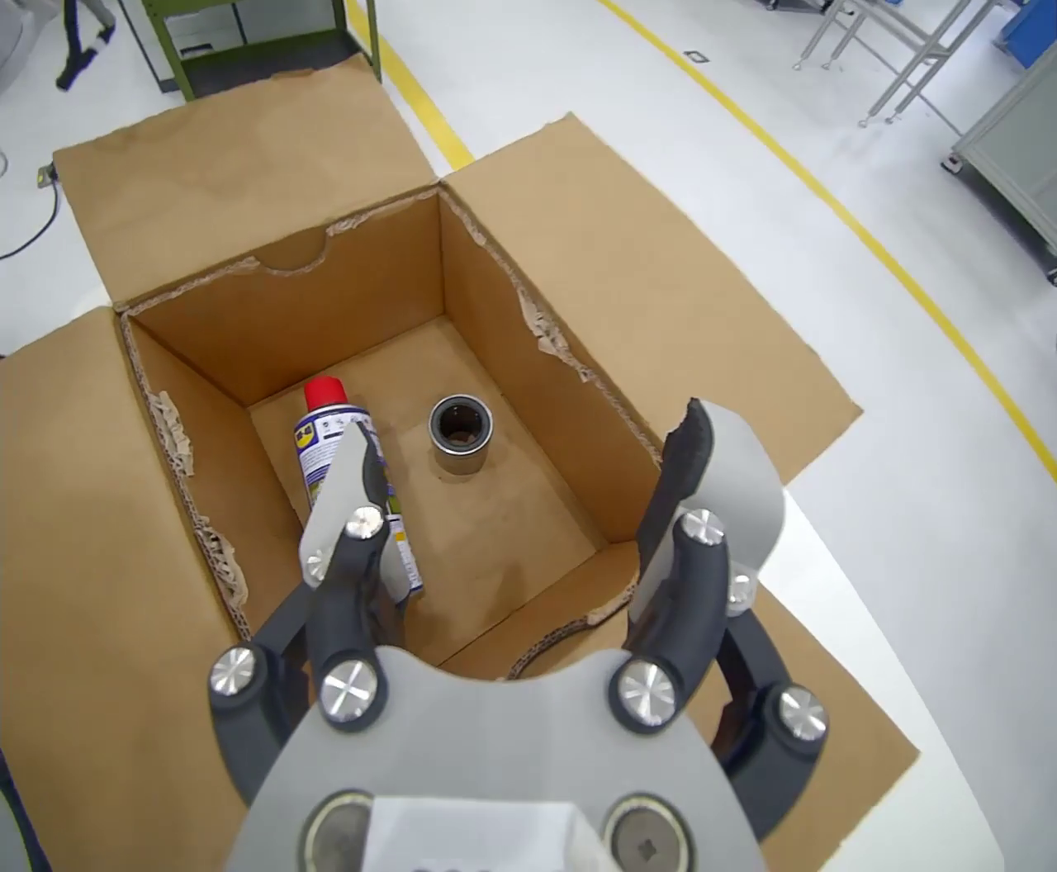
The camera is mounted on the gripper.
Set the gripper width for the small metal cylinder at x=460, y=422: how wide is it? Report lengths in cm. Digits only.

4.9

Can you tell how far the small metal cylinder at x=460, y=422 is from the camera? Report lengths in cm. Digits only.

35.6

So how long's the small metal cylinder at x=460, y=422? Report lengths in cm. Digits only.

7.2

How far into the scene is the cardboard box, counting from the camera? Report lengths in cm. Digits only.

25.9

